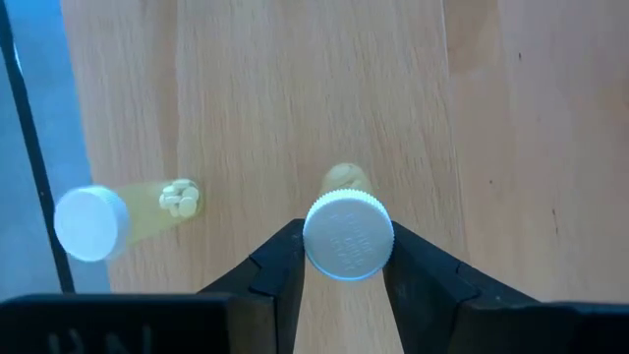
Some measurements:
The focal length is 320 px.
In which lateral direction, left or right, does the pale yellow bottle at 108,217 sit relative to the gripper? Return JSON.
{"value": "left"}
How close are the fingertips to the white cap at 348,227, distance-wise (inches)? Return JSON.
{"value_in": 0.7}
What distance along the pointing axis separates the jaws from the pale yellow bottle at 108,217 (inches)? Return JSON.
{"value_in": 0.3}
